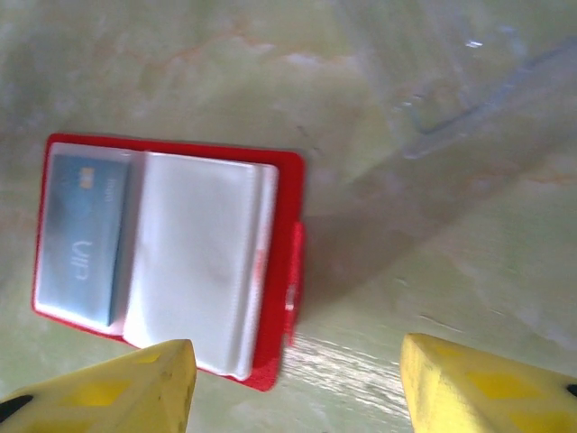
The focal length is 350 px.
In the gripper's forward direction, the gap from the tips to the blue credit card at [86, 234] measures 94 mm.
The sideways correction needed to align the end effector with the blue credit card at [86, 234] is 110 mm left.
